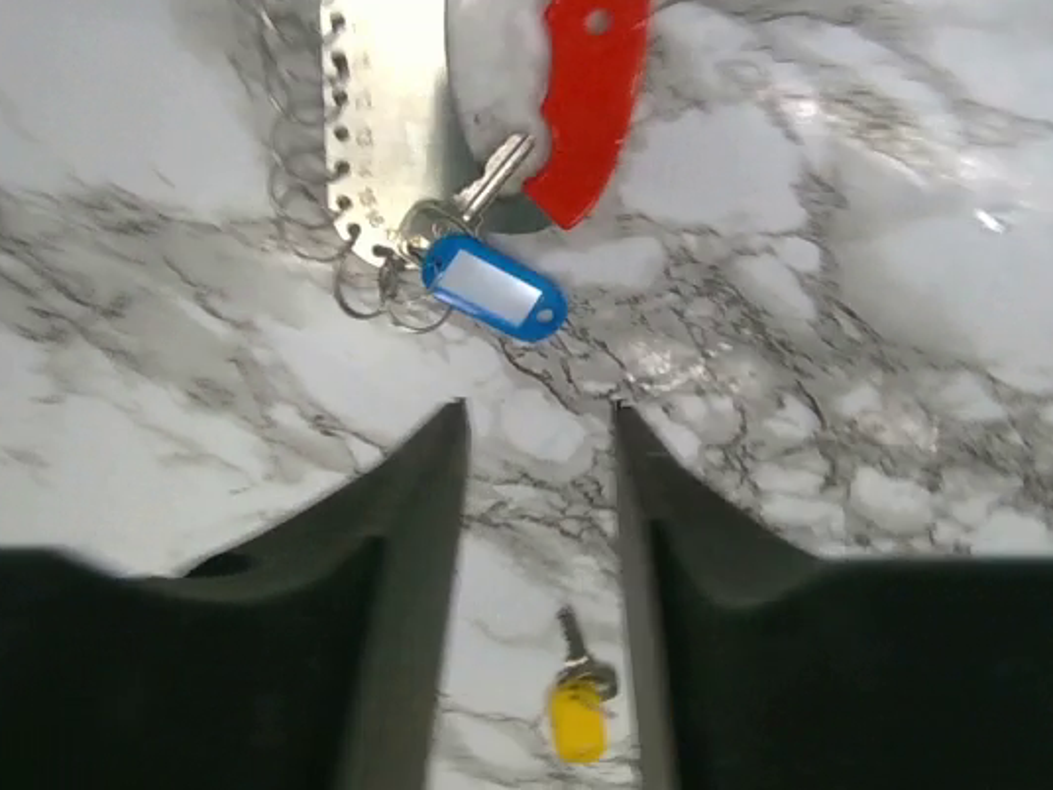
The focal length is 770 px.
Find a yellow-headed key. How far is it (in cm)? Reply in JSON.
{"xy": [574, 712], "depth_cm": 32.0}
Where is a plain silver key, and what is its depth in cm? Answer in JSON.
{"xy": [492, 179], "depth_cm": 22.7}
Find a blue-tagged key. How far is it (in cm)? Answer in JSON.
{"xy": [496, 283], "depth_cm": 23.9}
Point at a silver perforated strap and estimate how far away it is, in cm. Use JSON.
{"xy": [387, 24], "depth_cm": 20.8}
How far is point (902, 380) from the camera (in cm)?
26.8
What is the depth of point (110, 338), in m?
0.245
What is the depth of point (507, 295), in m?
0.242
